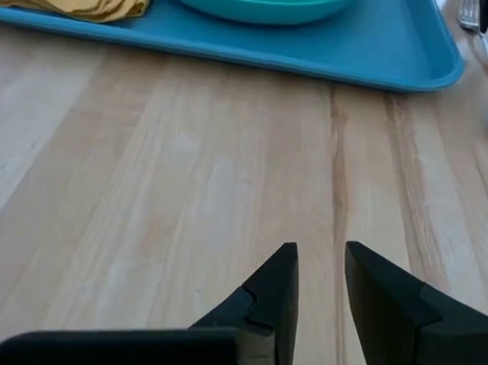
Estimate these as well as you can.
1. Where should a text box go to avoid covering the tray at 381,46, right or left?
left
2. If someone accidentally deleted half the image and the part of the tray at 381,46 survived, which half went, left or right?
left
